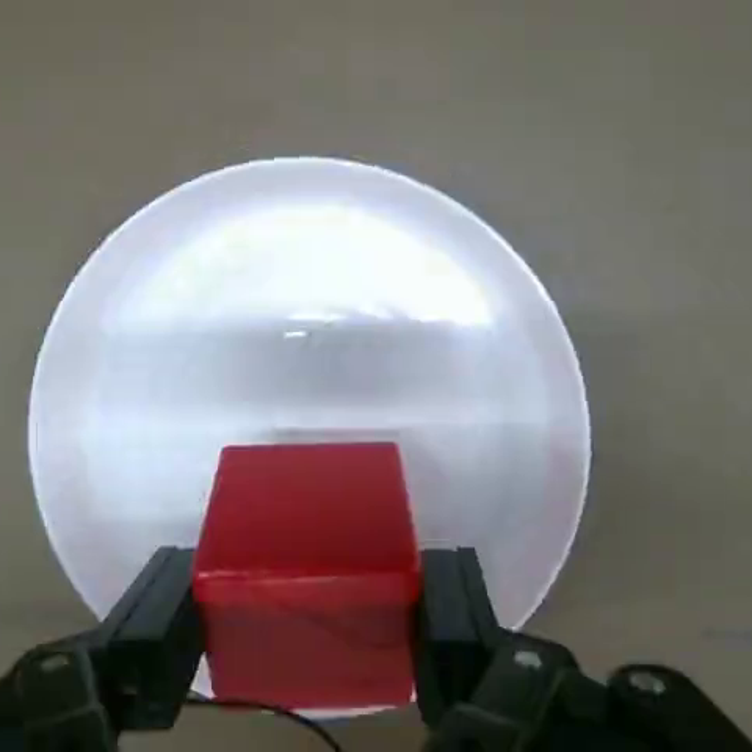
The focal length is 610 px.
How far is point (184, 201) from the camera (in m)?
0.196
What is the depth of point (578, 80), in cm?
20.0
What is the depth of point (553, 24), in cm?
19.9
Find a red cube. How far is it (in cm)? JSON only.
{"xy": [306, 578], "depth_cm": 12.2}
